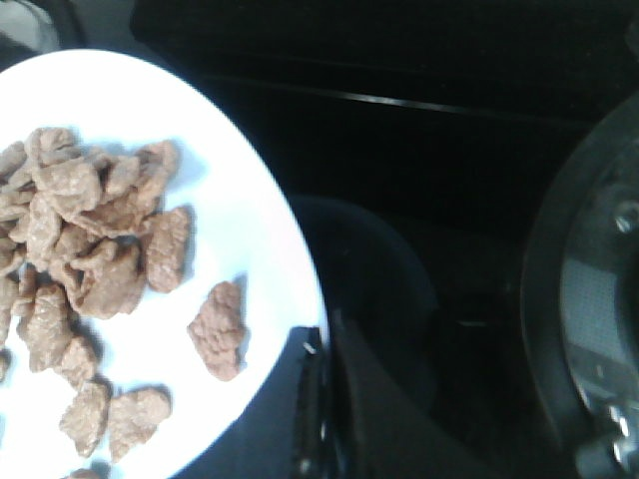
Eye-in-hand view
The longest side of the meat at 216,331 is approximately 25 millimeters.
